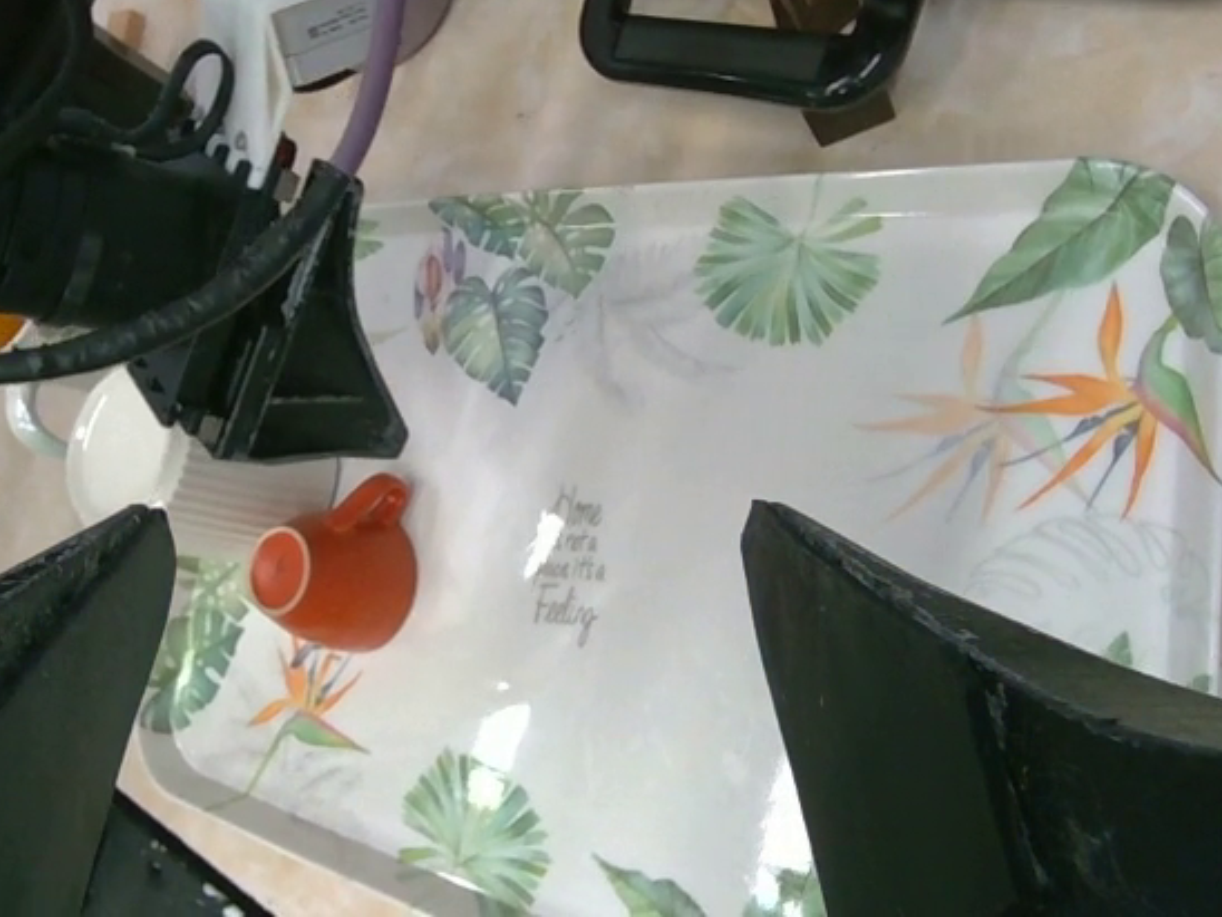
Input: With the orange mug as the fixed target, is the tray near <910, 353> moved down or up in the image?
Options: up | down
Output: down
Input: Looking at this image, is the orange mug placed to the right or the left of the tray near <910, 353>?
Options: left | right
Output: left
Input: Is a gripper opening of 10cm wide enough to fit around the orange mug?
Options: Yes | No
Output: Yes
